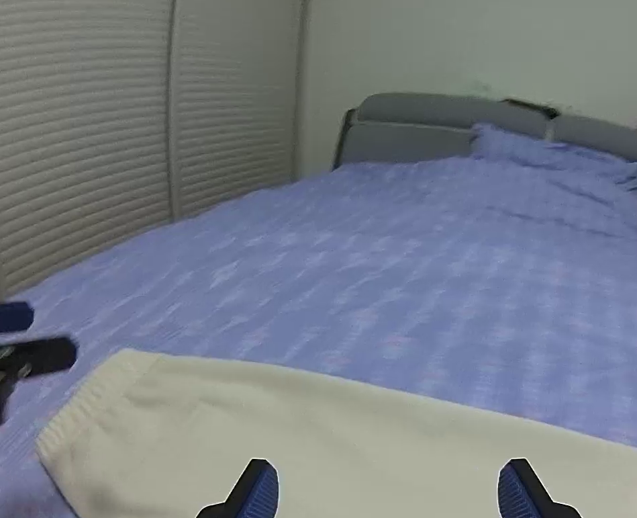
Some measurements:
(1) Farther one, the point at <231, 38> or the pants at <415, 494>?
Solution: The point at <231, 38>.
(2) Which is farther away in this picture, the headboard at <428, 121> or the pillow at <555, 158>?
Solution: The headboard.
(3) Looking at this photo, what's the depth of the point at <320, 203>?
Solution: 104.7 cm.
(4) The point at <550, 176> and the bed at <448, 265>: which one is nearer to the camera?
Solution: The bed at <448, 265>.
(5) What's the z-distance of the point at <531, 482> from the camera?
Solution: 7.9 cm.
